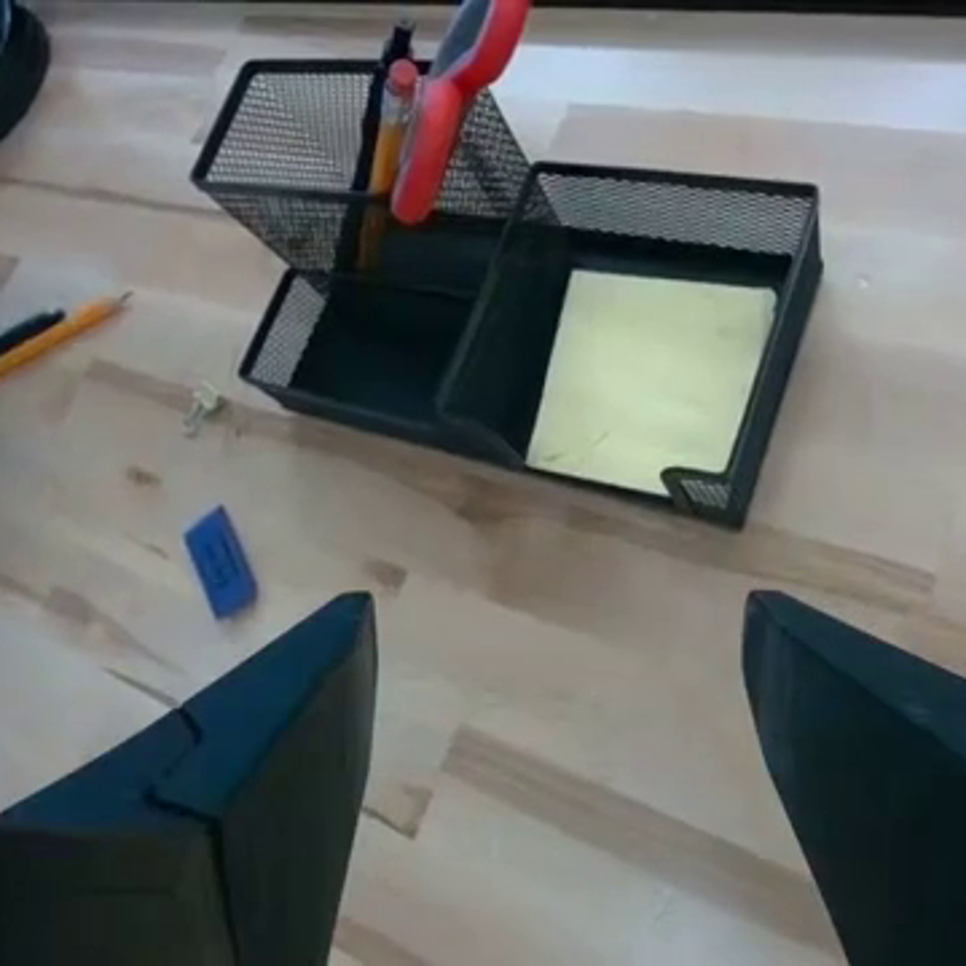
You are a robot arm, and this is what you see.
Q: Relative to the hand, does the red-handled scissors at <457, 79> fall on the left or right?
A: left
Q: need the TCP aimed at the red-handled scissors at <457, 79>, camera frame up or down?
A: up
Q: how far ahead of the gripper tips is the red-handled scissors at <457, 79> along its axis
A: 0.172 meters
